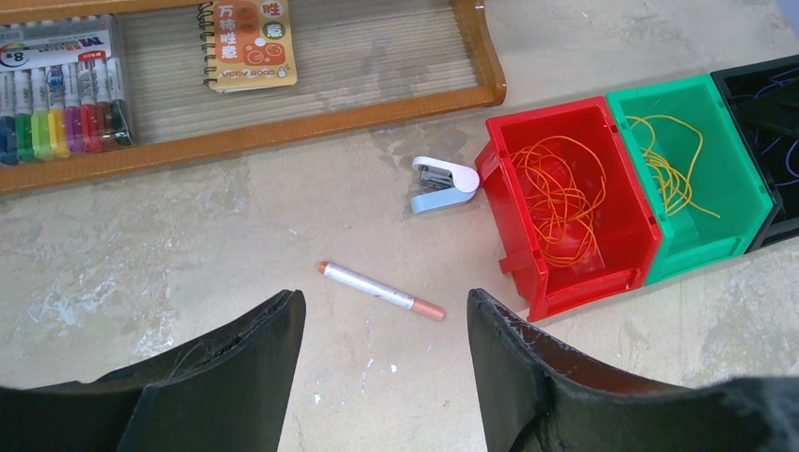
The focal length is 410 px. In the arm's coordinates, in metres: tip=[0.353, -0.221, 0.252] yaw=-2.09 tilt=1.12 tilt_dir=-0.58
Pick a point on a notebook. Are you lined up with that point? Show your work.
Notebook: pixel (245, 25)
Where the gripper would land if lowered straight down: (363, 327)
Offset right in the image ≈ -0.125 m
Offset up in the image ≈ 0.285 m
Image right, in the arm's axes = (cos(yaw), sin(yaw)) = (cos(-2.09), sin(-2.09)) = (-0.496, -0.868)
Image up, in the arm's axes = (-sin(yaw), cos(yaw)) = (0.868, -0.496)
Move = offset right × image right + offset up × image up = -0.125 × (-0.496, -0.868) + 0.285 × (0.868, -0.496) = (0.309, -0.033) m
Target = tip + move = (0.353, -0.221) + (0.309, -0.033) = (0.662, -0.254) m
Length of the move = √(0.309² + (-0.033)²) = 0.311 m
Lined up (within 0.02 m)? 0.311 ≥ 0.02, so no
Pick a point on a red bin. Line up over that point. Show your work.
Red bin: pixel (606, 272)
Where the gripper would land if lowered straight down: (363, 327)
Offset right in the image ≈ 0.219 m
Offset up in the image ≈ 0.048 m
Image right, in the arm's axes = (cos(yaw), sin(yaw)) = (cos(-2.09), sin(-2.09)) = (-0.496, -0.868)
Image up, in the arm's axes = (-sin(yaw), cos(yaw)) = (0.868, -0.496)
Move = offset right × image right + offset up × image up = 0.219 × (-0.496, -0.868) + 0.048 × (0.868, -0.496) = (-0.067, -0.214) m
Target = tip + move = (0.353, -0.221) + (-0.067, -0.214) = (0.286, -0.435) m
Length of the move = √((-0.067)² + (-0.214)²) = 0.224 m
Already lined up (within 0.02 m)? 0.224 ≥ 0.02, so no
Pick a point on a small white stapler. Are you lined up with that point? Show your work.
Small white stapler: pixel (450, 178)
Where the gripper would land if lowered straight down: (363, 327)
Offset right in the image ≈ 0.079 m
Offset up in the image ≈ 0.141 m
Image right, in the arm's axes = (cos(yaw), sin(yaw)) = (cos(-2.09), sin(-2.09)) = (-0.496, -0.868)
Image up, in the arm's axes = (-sin(yaw), cos(yaw)) = (0.868, -0.496)
Move = offset right × image right + offset up × image up = 0.079 × (-0.496, -0.868) + 0.141 × (0.868, -0.496) = (0.083, -0.139) m
Target = tip + move = (0.353, -0.221) + (0.083, -0.139) = (0.436, -0.360) m
Length of the move = √(0.083² + (-0.139)²) = 0.162 m
Lined up (within 0.02 m)? 0.162 ≥ 0.02, so no
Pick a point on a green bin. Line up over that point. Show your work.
Green bin: pixel (723, 188)
Where the gripper would land if lowered straight down: (363, 327)
Offset right in the image ≈ 0.351 m
Offset up in the image ≈ 0.132 m
Image right, in the arm's axes = (cos(yaw), sin(yaw)) = (cos(-2.09), sin(-2.09)) = (-0.496, -0.868)
Image up, in the arm's axes = (-sin(yaw), cos(yaw)) = (0.868, -0.496)
Move = offset right × image right + offset up × image up = 0.351 × (-0.496, -0.868) + 0.132 × (0.868, -0.496) = (-0.060, -0.370) m
Target = tip + move = (0.353, -0.221) + (-0.060, -0.370) = (0.293, -0.591) m
Length of the move = √((-0.060)² + (-0.370)²) = 0.375 m
Already lined up (within 0.02 m)? 0.375 ≥ 0.02, so no
